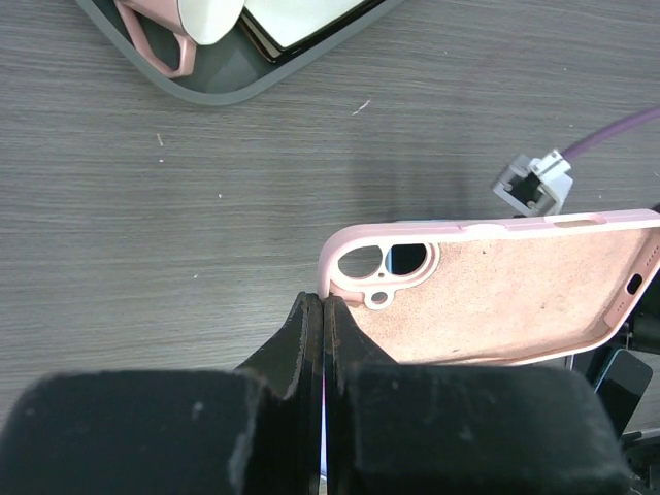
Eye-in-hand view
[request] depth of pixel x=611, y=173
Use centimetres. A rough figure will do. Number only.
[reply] 48
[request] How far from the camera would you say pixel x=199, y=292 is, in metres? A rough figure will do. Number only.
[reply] 0.35
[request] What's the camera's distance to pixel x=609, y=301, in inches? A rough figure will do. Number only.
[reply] 8
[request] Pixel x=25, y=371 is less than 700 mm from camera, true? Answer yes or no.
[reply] Yes
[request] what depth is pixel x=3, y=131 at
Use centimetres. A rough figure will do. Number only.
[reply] 31
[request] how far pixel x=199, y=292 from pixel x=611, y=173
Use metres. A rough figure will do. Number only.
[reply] 0.48
